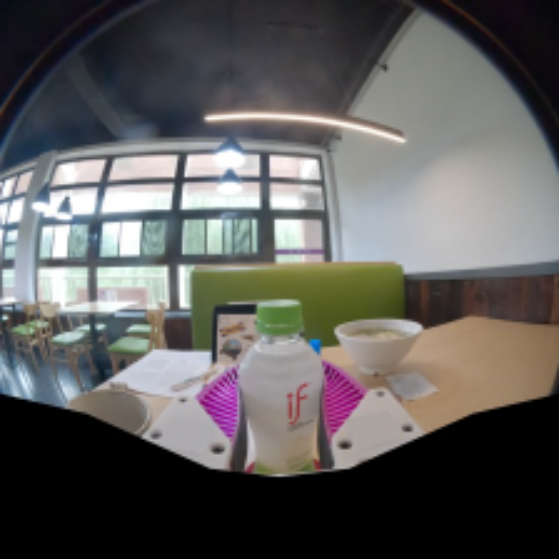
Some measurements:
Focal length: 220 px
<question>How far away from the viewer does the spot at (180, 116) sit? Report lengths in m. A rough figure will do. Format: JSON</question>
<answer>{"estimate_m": 2.6}</answer>
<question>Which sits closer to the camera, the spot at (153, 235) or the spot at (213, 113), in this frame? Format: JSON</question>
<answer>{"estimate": "spot at (213, 113)"}</answer>
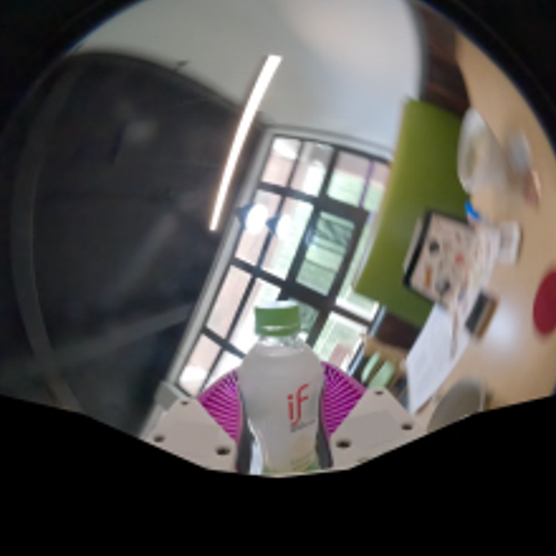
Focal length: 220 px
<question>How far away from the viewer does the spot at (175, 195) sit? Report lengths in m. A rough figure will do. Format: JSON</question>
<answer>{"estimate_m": 3.0}</answer>
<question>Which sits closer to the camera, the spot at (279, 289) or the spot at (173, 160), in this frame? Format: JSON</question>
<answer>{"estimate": "spot at (173, 160)"}</answer>
